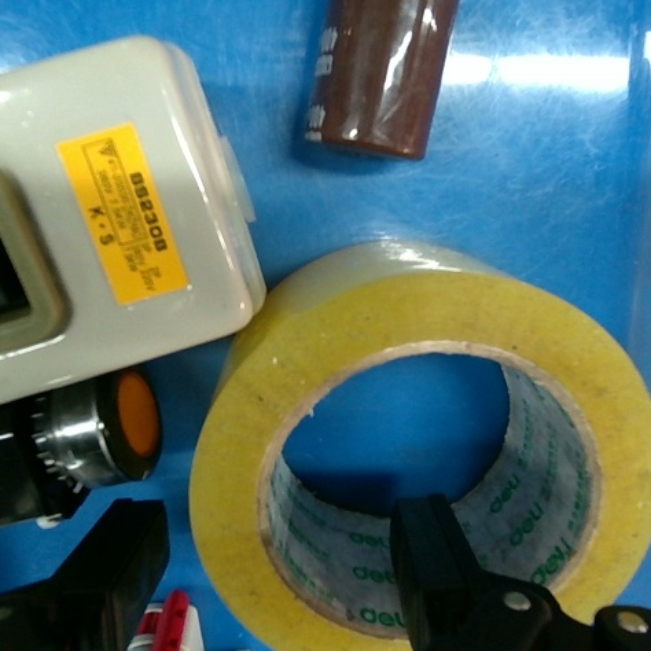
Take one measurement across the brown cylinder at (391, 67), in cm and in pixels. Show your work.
Actual size ≈ 2.8 cm
Edges: (319, 54), (441, 77)
Apparent size = √((441 − 319)² + (77 − 54)²) = 124 px
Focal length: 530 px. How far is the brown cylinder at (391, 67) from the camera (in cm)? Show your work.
Depth = focal length × actual size / apparent size = 530 × 2.8 / 124 = 12.0 cm
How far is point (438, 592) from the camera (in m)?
0.11
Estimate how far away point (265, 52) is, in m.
0.14
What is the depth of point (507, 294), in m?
0.11
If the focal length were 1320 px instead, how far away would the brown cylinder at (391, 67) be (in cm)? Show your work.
Depth = focal length × actual size / apparent size = 1320 × 2.8 / 124 = 29.8 cm
